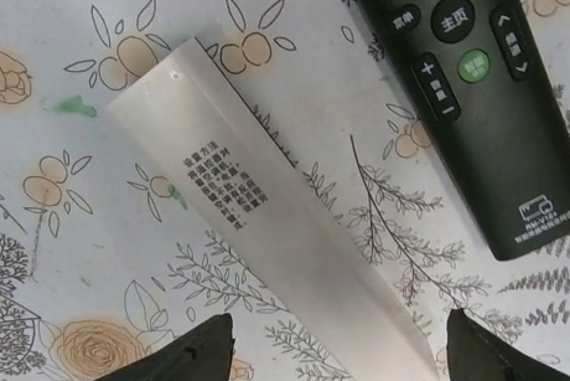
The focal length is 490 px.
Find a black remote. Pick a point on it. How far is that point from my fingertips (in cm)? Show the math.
Where the fingertips would meet: pixel (339, 324), depth ≈ 14.9 cm
Black remote: pixel (446, 16), depth ≈ 13.4 cm
Ahead = object depth - fingertip depth = 13.4 - 14.9 = -1.5 cm
Right of the fingertips ≈ 3.0 cm
Down from the fingertips ≈ -8.7 cm
Straight-line distance = √(ahead² + right² + down²) = √((-1.5)² + 3.0² + (-8.7)²) = 9.3 cm
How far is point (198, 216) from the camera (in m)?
0.179
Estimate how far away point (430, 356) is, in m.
0.193
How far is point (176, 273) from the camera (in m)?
0.191
